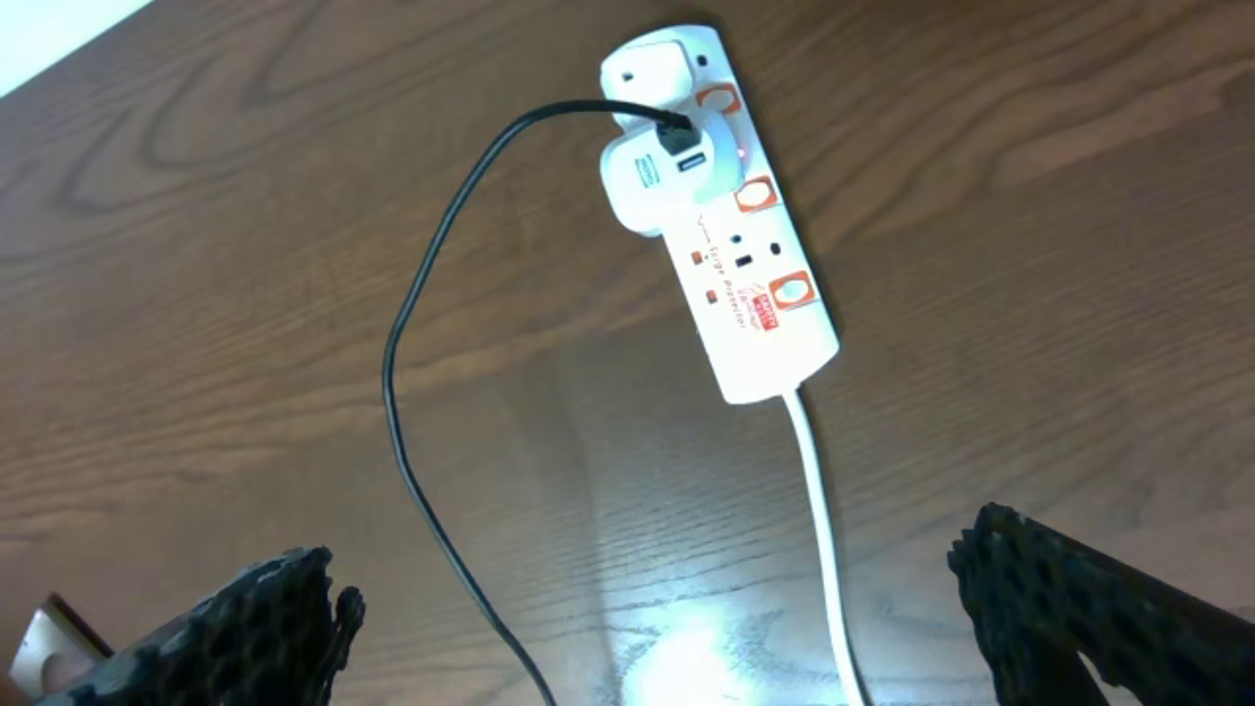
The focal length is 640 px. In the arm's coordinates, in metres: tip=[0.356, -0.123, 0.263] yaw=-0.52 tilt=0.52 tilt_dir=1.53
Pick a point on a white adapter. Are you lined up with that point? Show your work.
White adapter: at (648, 175)
Where the gripper would land: (747, 426)
Error right in the picture ≈ -0.044 m
Error up in the picture ≈ 0.128 m
Picture right, in the arm's axes = (cos(yaw), sin(yaw)) = (cos(-0.52), sin(-0.52)) = (0.868, -0.497)
Picture up, in the arm's axes = (-sin(yaw), cos(yaw)) = (0.497, 0.868)
Move = error right × picture right + error up × picture up = -0.044 × (0.868, -0.497) + 0.128 × (0.497, 0.868) = (0.025, 0.133) m
Target = tip + move = (0.356, -0.123) + (0.025, 0.133) = (0.381, 0.010) m
Distance to move = √(0.025² + 0.133²) = 0.135 m
Lined up (within 0.02 m)? 0.135 ≥ 0.02, so no
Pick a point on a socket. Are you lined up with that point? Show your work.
Socket: at (736, 248)
Where the gripper would land: (747, 426)
Error right in the picture ≈ -0.005 m
Error up in the picture ≈ 0.096 m
Picture right, in the arm's axes = (cos(yaw), sin(yaw)) = (cos(-0.52), sin(-0.52)) = (0.868, -0.497)
Picture up, in the arm's axes = (-sin(yaw), cos(yaw)) = (0.497, 0.868)
Move = error right × picture right + error up × picture up = -0.005 × (0.868, -0.497) + 0.096 × (0.497, 0.868) = (0.043, 0.086) m
Target = tip + move = (0.356, -0.123) + (0.043, 0.086) = (0.399, -0.037) m
Distance to move = √(0.043² + 0.086²) = 0.096 m
Lined up (within 0.02 m)? 0.096 ≥ 0.02, so no
